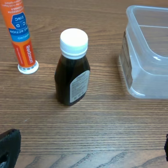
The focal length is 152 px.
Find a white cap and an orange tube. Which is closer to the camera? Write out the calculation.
White cap: at (74, 43), depth ≈ 15.3 cm
Orange tube: at (19, 35), depth ≈ 20.3 cm
Comparison: 15.3 < 20.3
Closer to the camera: white cap
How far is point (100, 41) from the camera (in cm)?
34.1
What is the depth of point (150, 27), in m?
0.278
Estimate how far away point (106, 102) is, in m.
0.244
